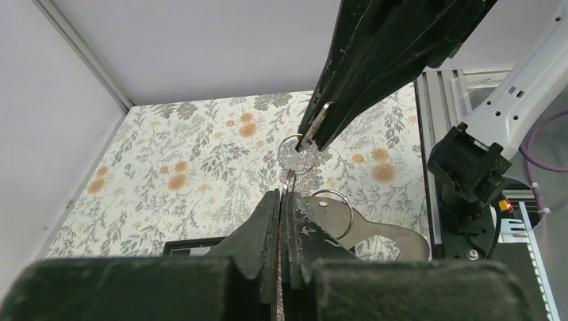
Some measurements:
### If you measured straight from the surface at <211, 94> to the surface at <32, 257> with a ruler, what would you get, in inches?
Roughly 20.0in.

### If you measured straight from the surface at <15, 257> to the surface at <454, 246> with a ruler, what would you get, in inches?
Roughly 30.2in.

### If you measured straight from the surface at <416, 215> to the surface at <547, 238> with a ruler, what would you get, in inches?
Roughly 6.7in.

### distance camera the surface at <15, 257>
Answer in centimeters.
64.7cm or so.

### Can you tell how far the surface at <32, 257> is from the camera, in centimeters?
67.8cm from the camera.

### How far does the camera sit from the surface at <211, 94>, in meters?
The depth is 0.854m.

